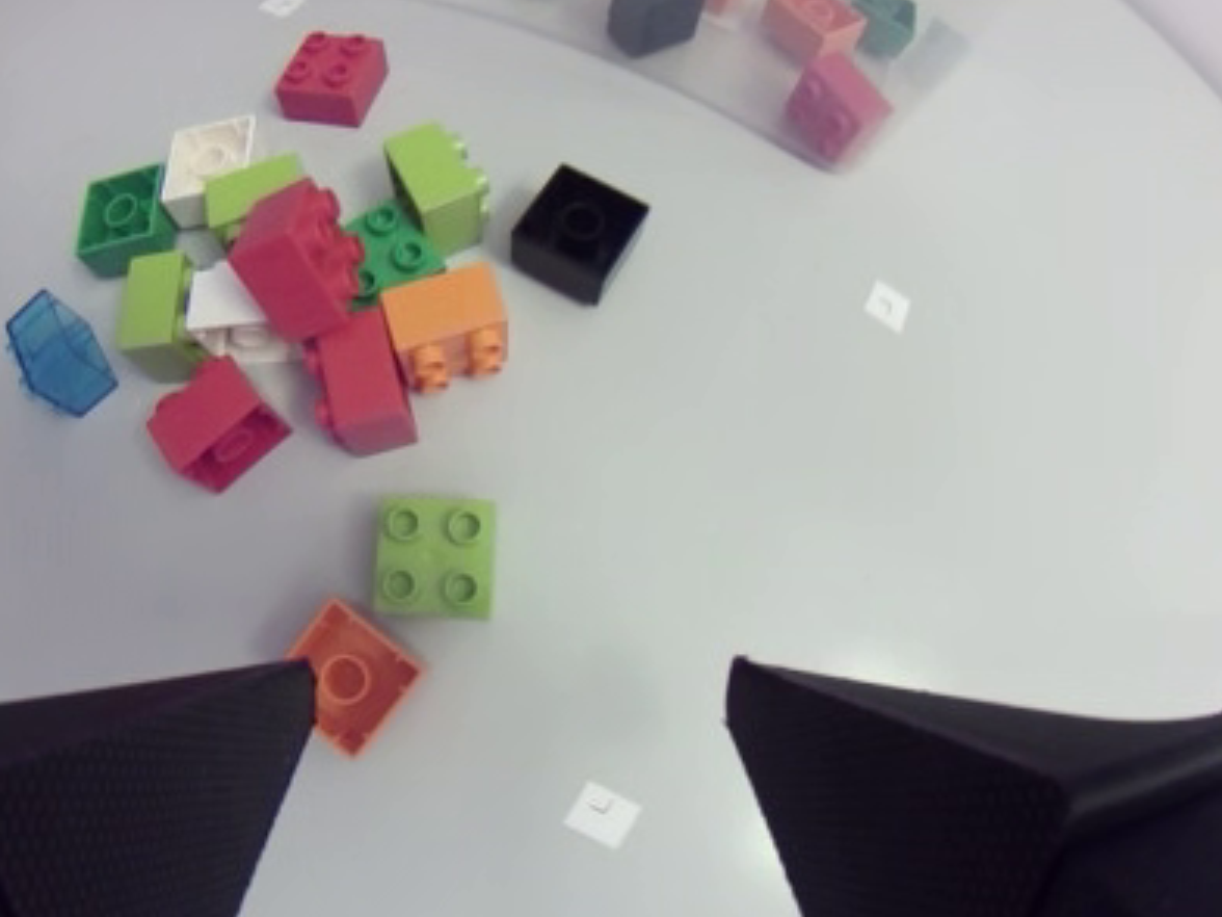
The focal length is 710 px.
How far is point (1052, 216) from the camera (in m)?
0.239
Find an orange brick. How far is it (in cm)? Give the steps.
Pixel: (356, 678)
Endpoints: (296, 636), (388, 715)
Size in pixels = √((388 - 296)² + (715 - 636)²) = 121 px
True size ≈ 3.2 cm
Distance from the camera = focal length × true size / size in pixels = 710 × 3.2 / 121 = 18.8 cm
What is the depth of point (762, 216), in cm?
22.9
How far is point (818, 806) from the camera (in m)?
0.077
